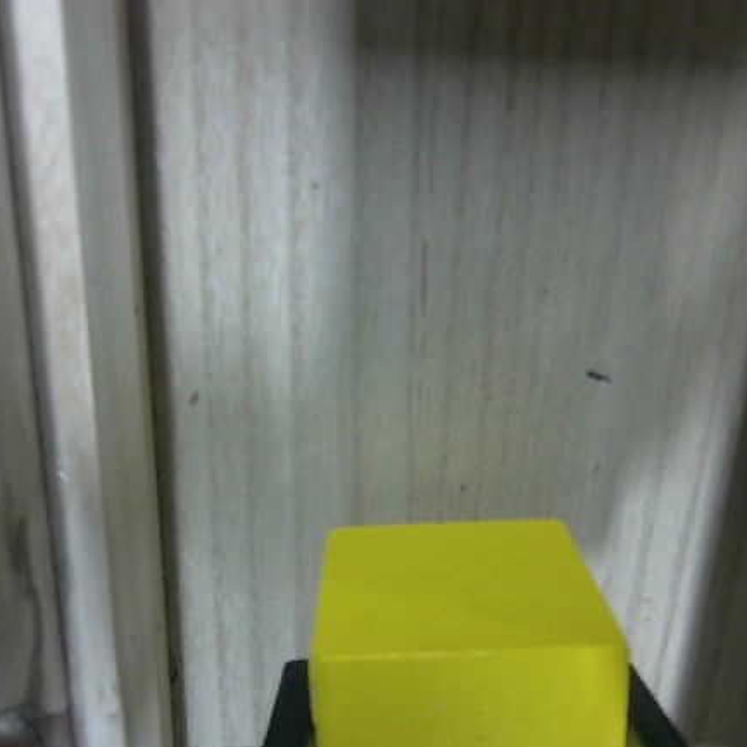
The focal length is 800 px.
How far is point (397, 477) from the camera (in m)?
0.177
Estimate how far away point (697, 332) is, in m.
0.174
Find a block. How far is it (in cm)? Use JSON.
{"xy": [470, 677], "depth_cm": 12.5}
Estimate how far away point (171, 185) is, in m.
0.154
